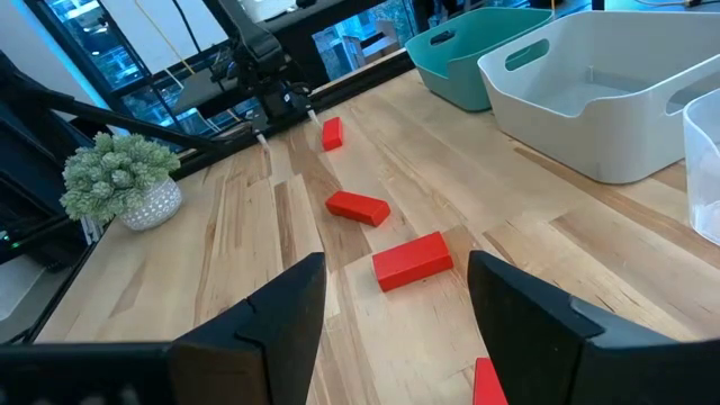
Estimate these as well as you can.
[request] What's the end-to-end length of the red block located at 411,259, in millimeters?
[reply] 60 millimeters
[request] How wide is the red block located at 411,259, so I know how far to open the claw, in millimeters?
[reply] 32 millimeters
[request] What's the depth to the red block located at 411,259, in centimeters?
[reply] 29.3 centimeters
